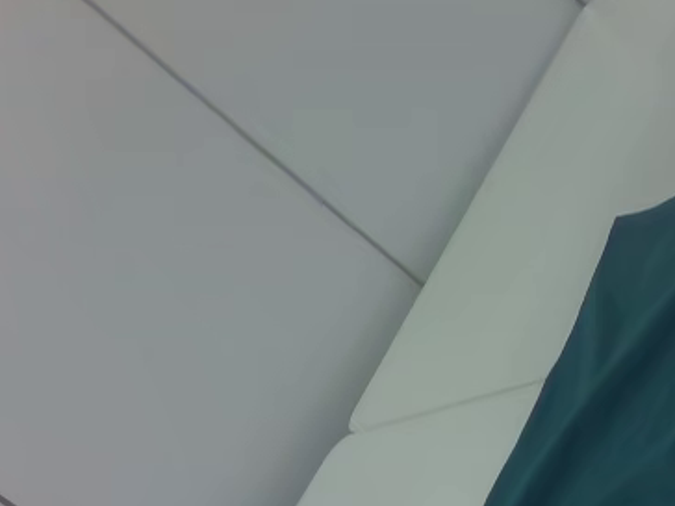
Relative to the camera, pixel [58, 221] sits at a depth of 105.6 cm.
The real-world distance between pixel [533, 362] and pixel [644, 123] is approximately 24.9 cm.
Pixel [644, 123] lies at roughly 91.9 cm from the camera.
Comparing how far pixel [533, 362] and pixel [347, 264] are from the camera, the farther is pixel [347, 264].
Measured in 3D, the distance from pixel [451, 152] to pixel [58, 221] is 44.2 cm.
